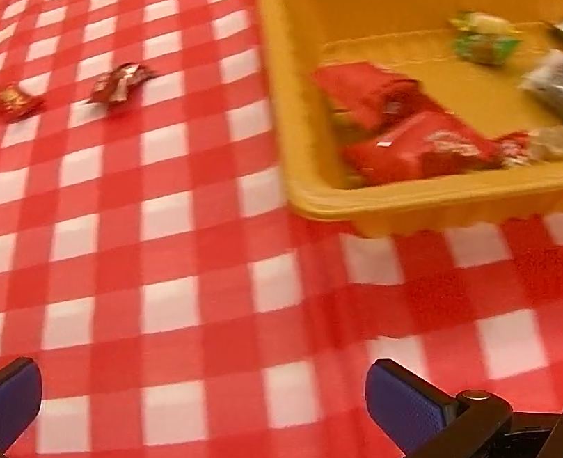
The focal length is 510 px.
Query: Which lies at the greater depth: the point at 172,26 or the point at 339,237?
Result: the point at 172,26
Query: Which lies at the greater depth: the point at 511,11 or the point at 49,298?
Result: the point at 511,11
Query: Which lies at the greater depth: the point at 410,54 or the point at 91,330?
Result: the point at 410,54
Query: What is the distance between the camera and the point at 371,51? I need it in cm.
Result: 33.4 centimetres
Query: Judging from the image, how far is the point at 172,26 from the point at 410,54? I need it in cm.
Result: 18.9 centimetres
